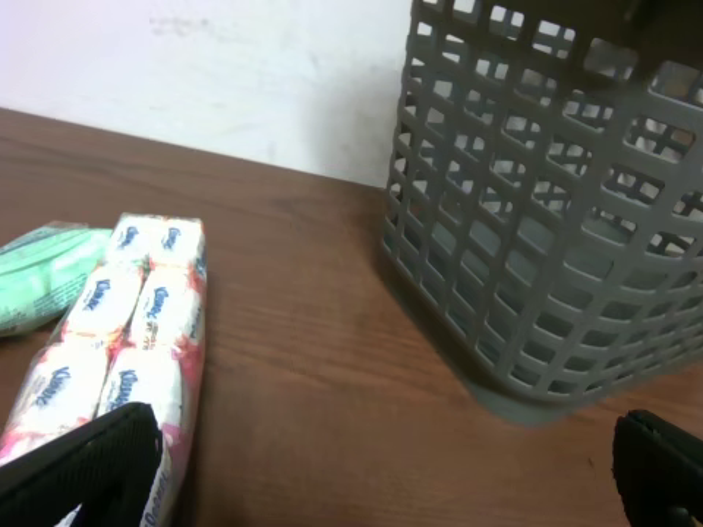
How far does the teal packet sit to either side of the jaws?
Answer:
Left by 214 millimetres.
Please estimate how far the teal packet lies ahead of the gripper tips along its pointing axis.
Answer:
Approximately 164 millimetres.
